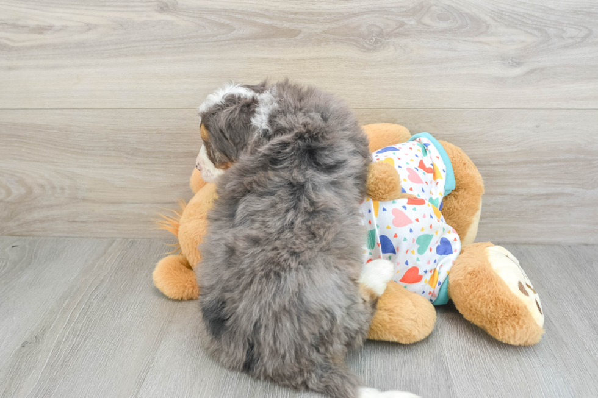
Side to side, the width of the brown teddy bear is about 229 millimeters.
Along the camera's viewing axis, the brown teddy bear is 593 millimeters out.
